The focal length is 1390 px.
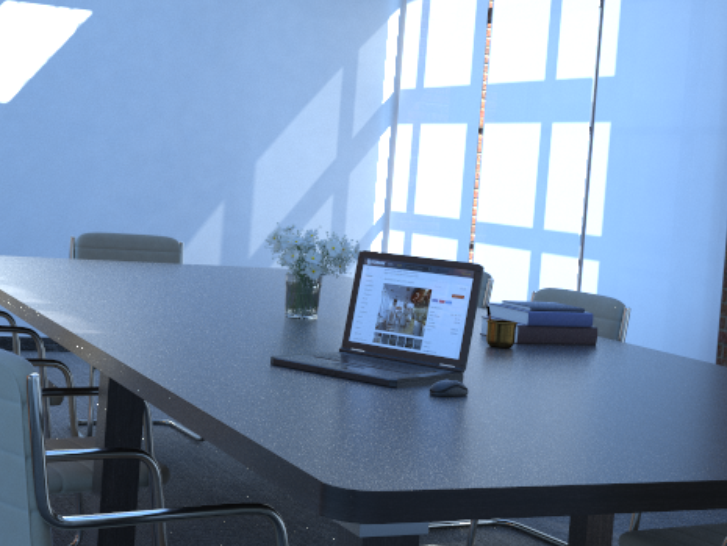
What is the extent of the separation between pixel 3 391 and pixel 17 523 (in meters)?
0.23

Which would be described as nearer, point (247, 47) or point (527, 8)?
point (527, 8)

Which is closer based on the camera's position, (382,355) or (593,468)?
(593,468)

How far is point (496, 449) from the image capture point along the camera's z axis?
2485mm

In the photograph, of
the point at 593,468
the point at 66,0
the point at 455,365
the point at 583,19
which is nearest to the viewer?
the point at 593,468

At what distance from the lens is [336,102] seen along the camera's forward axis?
32.1ft

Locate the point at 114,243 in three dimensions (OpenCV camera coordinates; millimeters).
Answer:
(-1196, -145, 6733)

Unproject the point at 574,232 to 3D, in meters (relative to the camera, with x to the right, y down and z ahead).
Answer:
(1.18, -0.23, 7.72)

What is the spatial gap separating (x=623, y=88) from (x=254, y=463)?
5350mm

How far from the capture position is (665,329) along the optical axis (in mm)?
6920

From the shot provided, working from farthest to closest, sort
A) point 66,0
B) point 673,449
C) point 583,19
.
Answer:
1. point 66,0
2. point 583,19
3. point 673,449

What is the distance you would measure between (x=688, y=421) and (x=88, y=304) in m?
2.19

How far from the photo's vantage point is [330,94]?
9768 millimetres

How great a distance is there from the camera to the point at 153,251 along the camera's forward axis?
6810mm

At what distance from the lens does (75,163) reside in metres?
9.09

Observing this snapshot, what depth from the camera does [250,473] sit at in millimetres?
5913

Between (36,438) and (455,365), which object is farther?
(455,365)

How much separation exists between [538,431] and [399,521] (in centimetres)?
67

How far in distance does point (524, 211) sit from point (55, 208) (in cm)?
308

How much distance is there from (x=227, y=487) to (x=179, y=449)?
0.73m

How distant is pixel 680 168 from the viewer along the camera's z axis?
6850 mm

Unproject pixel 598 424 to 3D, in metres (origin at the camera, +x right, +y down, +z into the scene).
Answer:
(0.48, 0.31, 2.84)

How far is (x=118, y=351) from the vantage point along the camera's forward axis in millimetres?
3418
